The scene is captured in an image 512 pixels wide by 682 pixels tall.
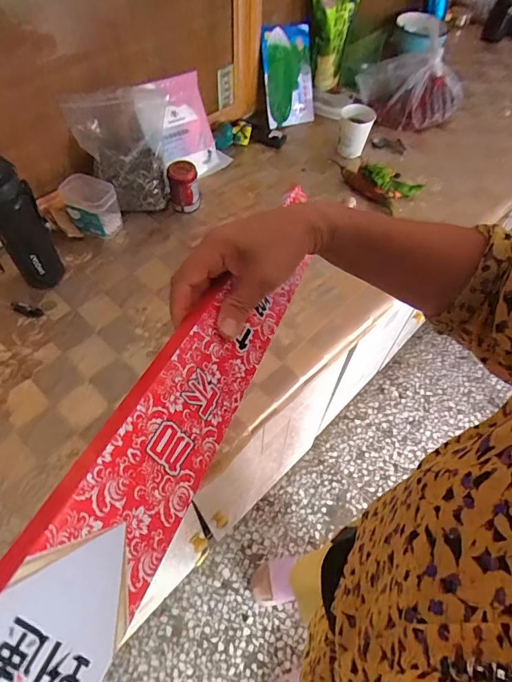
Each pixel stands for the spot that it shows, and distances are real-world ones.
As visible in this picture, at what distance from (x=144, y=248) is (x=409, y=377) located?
1.087 metres

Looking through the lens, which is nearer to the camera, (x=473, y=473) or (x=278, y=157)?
(x=473, y=473)

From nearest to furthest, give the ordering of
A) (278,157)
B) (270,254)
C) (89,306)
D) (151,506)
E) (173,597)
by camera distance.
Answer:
1. (151,506)
2. (270,254)
3. (89,306)
4. (278,157)
5. (173,597)

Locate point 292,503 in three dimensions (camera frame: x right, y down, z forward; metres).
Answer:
(0.104, 0.469, 1.231)

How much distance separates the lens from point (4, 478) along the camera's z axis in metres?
0.531

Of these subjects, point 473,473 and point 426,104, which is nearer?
point 473,473

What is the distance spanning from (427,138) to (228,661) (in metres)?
1.327

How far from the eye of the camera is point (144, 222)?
77.7 cm

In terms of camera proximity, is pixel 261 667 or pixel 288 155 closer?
pixel 288 155

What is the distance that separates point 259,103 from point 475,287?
28.48 inches

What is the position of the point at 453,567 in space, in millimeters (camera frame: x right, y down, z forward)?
(105, 121, 228)

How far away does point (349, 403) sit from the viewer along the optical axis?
4.623 ft

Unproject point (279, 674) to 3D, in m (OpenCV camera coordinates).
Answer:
(0.056, 0.788, 1.010)

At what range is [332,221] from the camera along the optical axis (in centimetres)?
32.8

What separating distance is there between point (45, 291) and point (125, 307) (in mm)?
129

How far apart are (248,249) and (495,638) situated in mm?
259

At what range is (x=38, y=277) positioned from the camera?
0.655 m

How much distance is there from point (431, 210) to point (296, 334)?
0.450 meters

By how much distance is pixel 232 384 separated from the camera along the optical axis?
0.314 metres

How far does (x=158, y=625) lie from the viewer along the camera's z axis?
3.455 feet

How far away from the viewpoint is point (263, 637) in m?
1.053

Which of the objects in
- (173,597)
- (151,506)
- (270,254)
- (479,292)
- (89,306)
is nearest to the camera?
(151,506)

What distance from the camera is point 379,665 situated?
262mm
